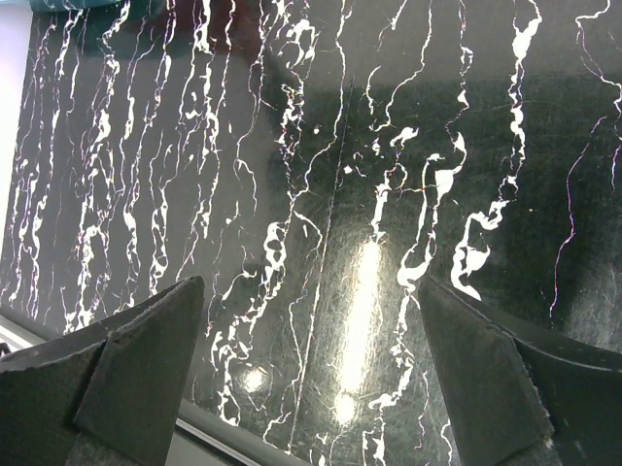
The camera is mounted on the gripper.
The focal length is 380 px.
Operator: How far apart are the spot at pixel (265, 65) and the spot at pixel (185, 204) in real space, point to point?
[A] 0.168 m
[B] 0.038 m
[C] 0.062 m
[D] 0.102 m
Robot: [A]
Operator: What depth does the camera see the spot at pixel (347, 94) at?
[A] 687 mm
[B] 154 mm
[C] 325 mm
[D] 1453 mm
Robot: [C]
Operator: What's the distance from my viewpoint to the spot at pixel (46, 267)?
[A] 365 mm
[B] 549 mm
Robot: [B]
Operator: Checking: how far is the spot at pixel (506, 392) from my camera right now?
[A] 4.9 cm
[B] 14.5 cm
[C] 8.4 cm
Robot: [C]
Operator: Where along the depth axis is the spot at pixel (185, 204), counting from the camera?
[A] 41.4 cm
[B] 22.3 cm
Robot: [A]
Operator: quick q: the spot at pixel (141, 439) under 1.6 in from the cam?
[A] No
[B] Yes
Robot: [A]
